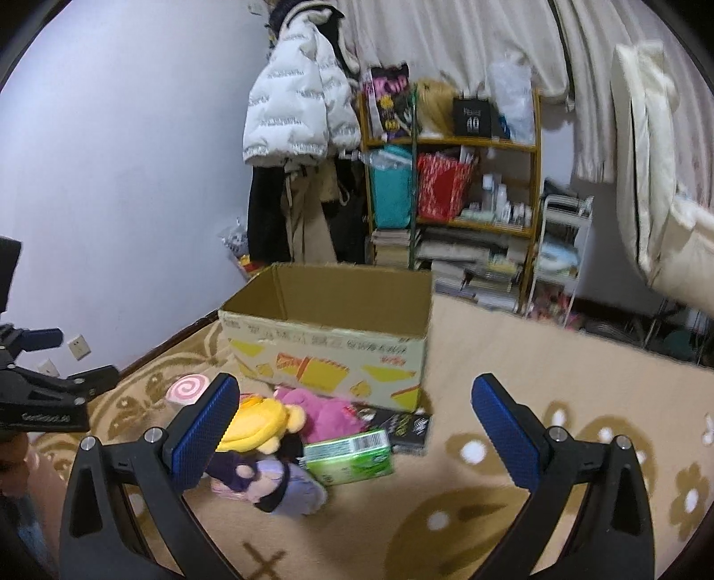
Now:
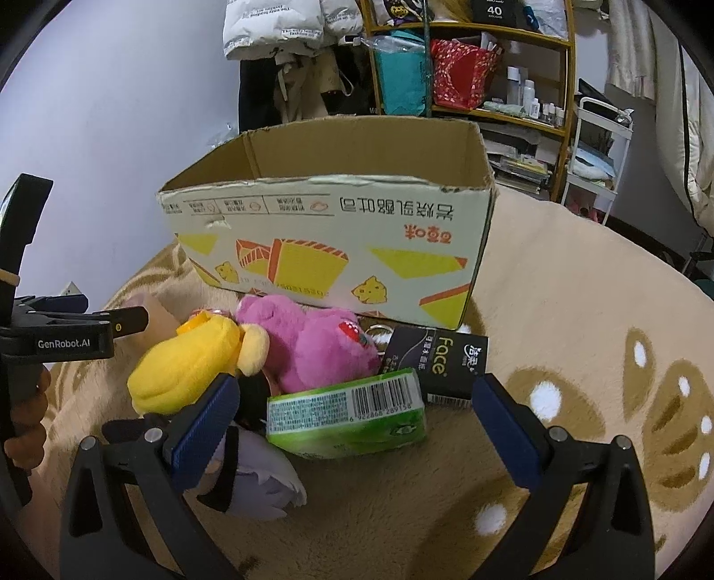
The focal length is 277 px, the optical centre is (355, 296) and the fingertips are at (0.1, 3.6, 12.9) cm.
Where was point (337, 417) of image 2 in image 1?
[344, 452]
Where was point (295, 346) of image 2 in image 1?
[317, 419]
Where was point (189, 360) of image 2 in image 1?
[261, 422]
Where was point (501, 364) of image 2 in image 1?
[442, 430]
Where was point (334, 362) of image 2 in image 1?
[341, 427]
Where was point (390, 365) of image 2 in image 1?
[372, 430]
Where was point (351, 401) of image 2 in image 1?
[351, 444]
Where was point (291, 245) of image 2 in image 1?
[316, 361]
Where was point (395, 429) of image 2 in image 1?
[374, 457]
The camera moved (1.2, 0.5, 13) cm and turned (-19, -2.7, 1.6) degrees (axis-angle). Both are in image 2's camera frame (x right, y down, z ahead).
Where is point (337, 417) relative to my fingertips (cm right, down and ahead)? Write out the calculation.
Match in image 1: (344, 452)
Lens distortion: too large to triangulate
Depth by eye ≈ 11.5 cm
Right of the camera ≈ -0.8 cm
Down from the camera ≈ 5.4 cm
Offset = (right, down, depth) - fingertips = (-0.8, 5.4, 11.5) - (0.1, 3.6, 12.9) = (-0.9, 1.8, -1.4) cm
If I closed now, would that point be between the fingertips? maybe
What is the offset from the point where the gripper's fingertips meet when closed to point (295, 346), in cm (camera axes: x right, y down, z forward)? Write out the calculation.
Match in image 1: (317, 419)
Lens distortion: too large to triangulate
Depth by eye ≈ 16.2 cm
Right of the camera ≈ -3.7 cm
Down from the camera ≈ 3.0 cm
Offset = (right, down, depth) - fingertips = (-3.7, 3.0, 16.2) - (0.1, 3.6, 12.9) = (-3.8, -0.6, 3.3) cm
If I closed now, would that point be between the fingertips? no
